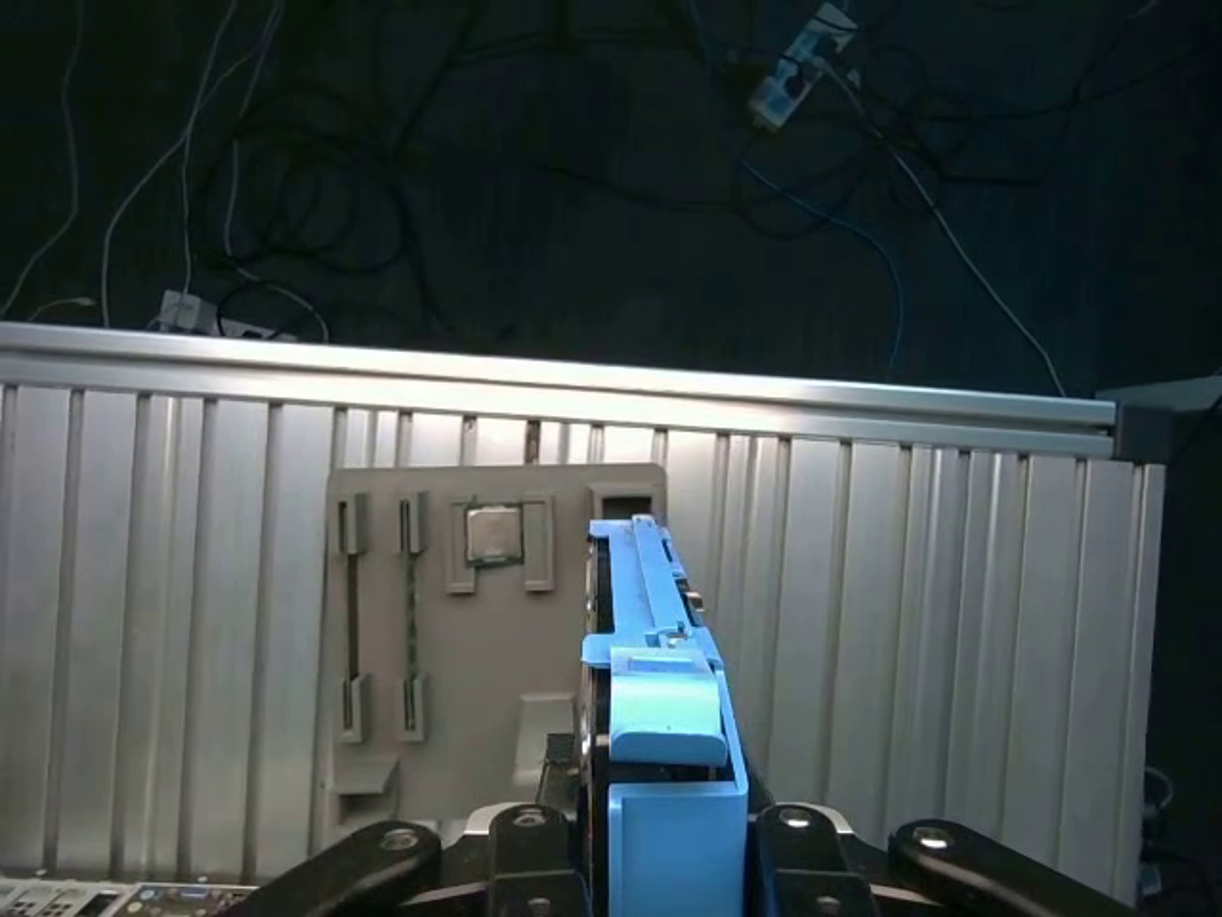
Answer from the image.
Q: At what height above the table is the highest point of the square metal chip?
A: Approx. 18 millimeters
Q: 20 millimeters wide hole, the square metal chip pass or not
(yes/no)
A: No
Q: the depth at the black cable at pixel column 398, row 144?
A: Approx. 1262 millimeters
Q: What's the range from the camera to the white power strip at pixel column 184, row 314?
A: Approx. 1181 millimeters
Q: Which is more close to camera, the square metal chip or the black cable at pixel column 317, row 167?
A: The square metal chip
